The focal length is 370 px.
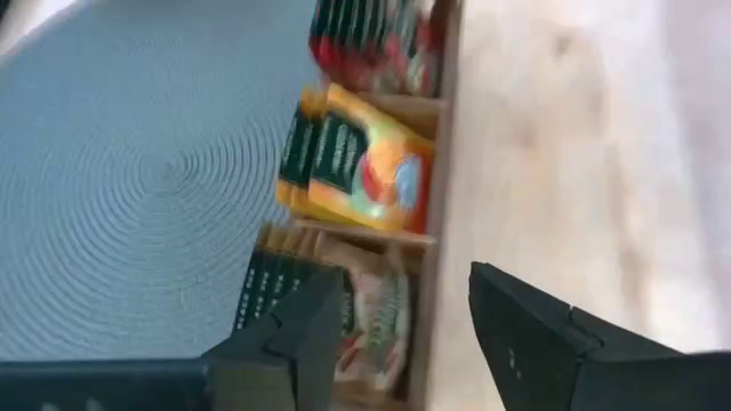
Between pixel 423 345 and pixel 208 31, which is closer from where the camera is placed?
pixel 423 345

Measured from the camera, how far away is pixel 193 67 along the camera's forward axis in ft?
0.954

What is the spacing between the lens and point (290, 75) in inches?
11.03

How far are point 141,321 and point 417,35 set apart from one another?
23.8 cm

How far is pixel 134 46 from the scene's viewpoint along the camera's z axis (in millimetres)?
303

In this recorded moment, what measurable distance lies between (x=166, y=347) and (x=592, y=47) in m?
0.352

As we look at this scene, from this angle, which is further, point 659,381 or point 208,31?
point 208,31

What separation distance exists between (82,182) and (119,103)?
0.067 m

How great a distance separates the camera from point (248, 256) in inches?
9.33

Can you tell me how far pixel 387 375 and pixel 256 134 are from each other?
7.33 inches

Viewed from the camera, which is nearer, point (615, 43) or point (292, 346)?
point (292, 346)

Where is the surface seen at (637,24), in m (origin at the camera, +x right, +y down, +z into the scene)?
(0.198, -0.136, 0.269)

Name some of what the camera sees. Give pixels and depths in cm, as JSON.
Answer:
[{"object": "beige-green sachets", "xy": [377, 325], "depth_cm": 17.2}]

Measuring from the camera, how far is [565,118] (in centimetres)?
24.9

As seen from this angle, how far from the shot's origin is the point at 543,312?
7.2 cm

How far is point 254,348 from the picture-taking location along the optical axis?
0.198 ft

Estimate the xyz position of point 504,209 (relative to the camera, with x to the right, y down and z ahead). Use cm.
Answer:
(8.5, 0.0, 23.3)

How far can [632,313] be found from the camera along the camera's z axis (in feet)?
0.680
